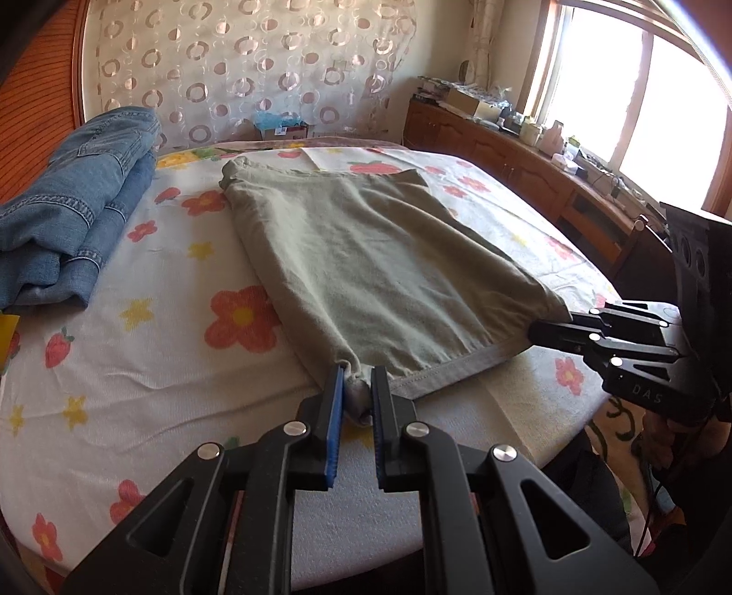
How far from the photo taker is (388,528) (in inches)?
3.84

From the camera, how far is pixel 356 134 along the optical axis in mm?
1858

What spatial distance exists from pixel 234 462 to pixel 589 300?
1.169 feet

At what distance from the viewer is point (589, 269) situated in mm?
299

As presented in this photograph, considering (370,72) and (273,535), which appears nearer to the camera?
(273,535)

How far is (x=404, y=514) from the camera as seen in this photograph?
0.10 metres

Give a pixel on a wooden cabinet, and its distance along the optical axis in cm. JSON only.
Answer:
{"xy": [525, 165], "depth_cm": 113.1}

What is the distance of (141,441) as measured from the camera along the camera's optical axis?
0.328 feet

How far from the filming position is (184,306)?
162 millimetres

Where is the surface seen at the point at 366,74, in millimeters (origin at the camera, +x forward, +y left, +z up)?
(1503, -56, 1665)

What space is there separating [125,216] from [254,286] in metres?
0.18

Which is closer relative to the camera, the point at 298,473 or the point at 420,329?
the point at 298,473

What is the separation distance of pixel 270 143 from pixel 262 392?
1.35m

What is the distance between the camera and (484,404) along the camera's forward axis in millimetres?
148

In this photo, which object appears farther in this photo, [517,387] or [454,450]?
[517,387]

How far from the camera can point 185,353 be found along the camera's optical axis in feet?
0.46

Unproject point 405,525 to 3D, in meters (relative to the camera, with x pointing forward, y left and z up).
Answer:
(0.099, -0.021, -0.098)

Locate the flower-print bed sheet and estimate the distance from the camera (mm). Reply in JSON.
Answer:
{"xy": [151, 347], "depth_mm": 137}
